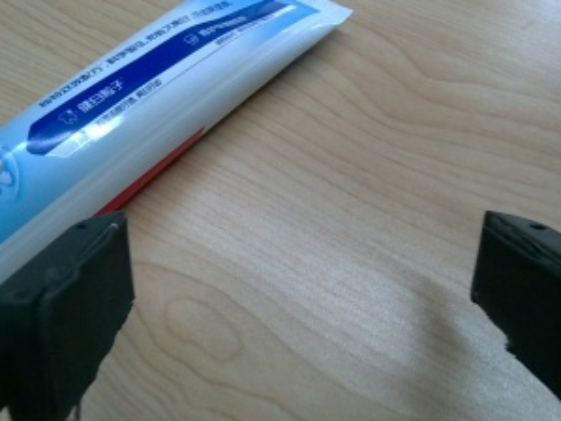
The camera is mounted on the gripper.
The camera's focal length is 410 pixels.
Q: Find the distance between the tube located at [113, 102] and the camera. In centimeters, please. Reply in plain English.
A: The photo places the tube located at [113, 102] at a depth of 11.7 cm.
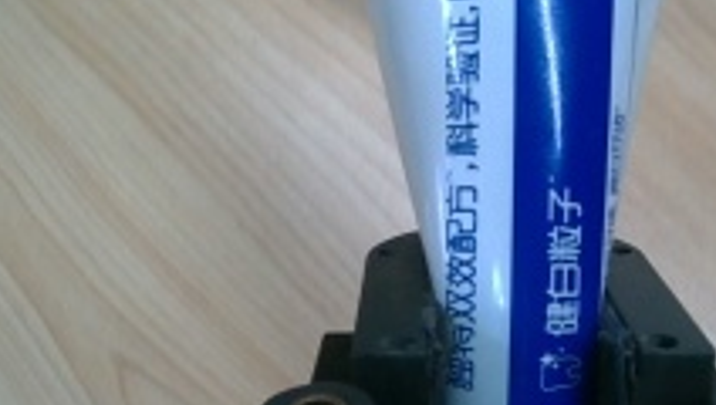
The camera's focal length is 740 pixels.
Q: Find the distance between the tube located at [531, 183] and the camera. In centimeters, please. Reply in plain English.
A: The photo places the tube located at [531, 183] at a depth of 7.8 cm.
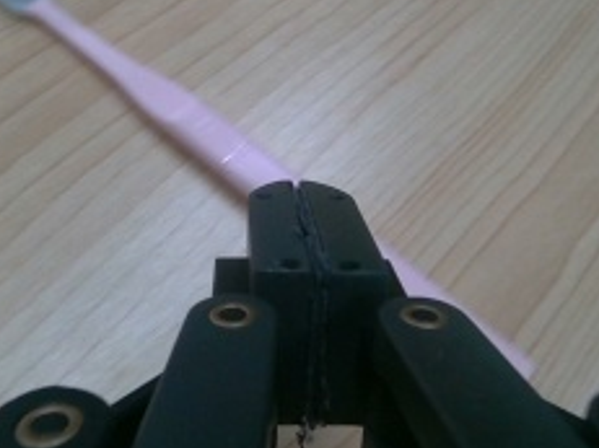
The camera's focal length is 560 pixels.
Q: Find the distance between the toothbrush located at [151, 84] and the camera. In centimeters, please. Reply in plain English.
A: The photo places the toothbrush located at [151, 84] at a depth of 15.3 cm.
